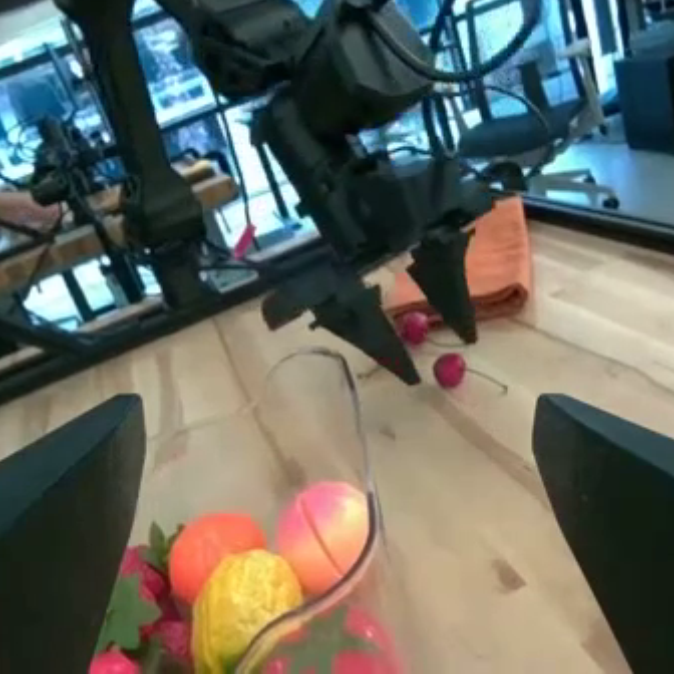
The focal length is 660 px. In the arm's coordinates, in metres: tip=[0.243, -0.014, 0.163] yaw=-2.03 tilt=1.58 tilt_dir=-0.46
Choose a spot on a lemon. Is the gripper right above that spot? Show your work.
Lemon: pixel (251, 592)
Spot straight below the gripper: below the picture
Error right in the picture ~ -0.077 m
Error up in the picture ~ 0.118 m
Picture right, in the arm's axes = (cos(yaw), sin(yaw)) = (cos(-2.03), sin(-2.03)) = (-0.443, -0.896)
Picture up, in the arm's axes = (-sin(yaw), cos(yaw)) = (0.896, -0.443)
Move = error right * picture right + error up * picture up = -0.077 * (-0.443, -0.896) + 0.118 * (0.896, -0.443) = (0.140, 0.017) m
Goal = tip + move = (0.243, -0.014) + (0.140, 0.017) = (0.383, 0.003) m
Length of the move = sqrt(0.140**2 + 0.017**2) = 0.141 m
Lined up (within 0.02 m)? 0.141 >= 0.02, so no
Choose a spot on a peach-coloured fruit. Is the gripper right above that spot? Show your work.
Peach-coloured fruit: pixel (323, 530)
Spot straight below the gripper: below the picture
Error right in the picture ~ -0.045 m
Error up in the picture ~ 0.148 m
Picture right, in the arm's axes = (cos(yaw), sin(yaw)) = (cos(-2.03), sin(-2.03)) = (-0.443, -0.896)
Picture up, in the arm's axes = (-sin(yaw), cos(yaw)) = (0.896, -0.443)
Move = error right * picture right + error up * picture up = -0.045 * (-0.443, -0.896) + 0.148 * (0.896, -0.443) = (0.153, -0.025) m
Goal = tip + move = (0.243, -0.014) + (0.153, -0.025) = (0.396, -0.039) m
Length of the move = sqrt(0.153**2 + (-0.025)**2) = 0.155 m
Lined up (within 0.02 m)? 0.155 >= 0.02, so no
